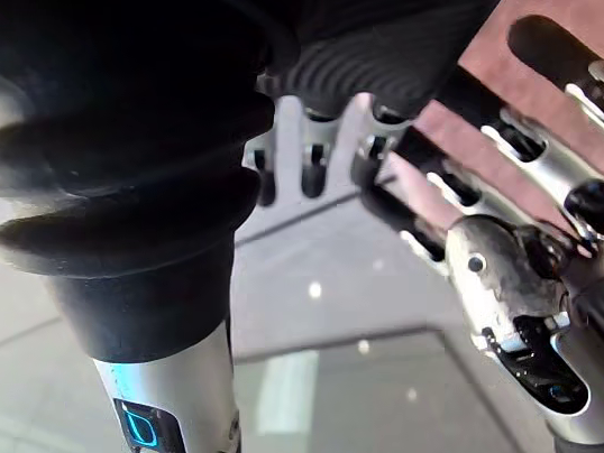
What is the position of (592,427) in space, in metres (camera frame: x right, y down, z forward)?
(0.107, 0.075, 0.125)

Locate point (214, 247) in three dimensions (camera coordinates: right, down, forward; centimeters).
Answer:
(-1.9, 0.4, 7.3)

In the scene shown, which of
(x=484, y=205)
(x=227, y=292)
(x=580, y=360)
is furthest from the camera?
(x=484, y=205)

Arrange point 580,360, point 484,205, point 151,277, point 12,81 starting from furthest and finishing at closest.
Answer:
point 484,205 > point 580,360 > point 151,277 > point 12,81

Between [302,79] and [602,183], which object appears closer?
[302,79]

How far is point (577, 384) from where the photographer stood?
4.98 inches

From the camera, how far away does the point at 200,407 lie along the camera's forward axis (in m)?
0.089

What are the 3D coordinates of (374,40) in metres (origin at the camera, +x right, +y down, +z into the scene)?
(0.015, -0.039, 0.073)

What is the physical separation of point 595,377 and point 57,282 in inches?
6.75

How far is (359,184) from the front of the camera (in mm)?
189

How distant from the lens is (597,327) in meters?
0.141

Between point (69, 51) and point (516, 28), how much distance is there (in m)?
0.174

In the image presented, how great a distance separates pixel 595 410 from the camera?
124mm

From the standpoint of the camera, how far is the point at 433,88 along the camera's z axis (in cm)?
9.5

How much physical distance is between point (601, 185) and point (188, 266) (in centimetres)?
16.8

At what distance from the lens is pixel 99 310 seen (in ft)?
0.221

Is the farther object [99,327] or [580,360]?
[580,360]

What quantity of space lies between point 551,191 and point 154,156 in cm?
16.8

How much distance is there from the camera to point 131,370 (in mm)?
76

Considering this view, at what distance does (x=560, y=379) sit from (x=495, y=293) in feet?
0.134

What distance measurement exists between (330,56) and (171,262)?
0.191 feet

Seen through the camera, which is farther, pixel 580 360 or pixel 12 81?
pixel 580 360

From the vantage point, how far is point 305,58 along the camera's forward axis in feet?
0.264
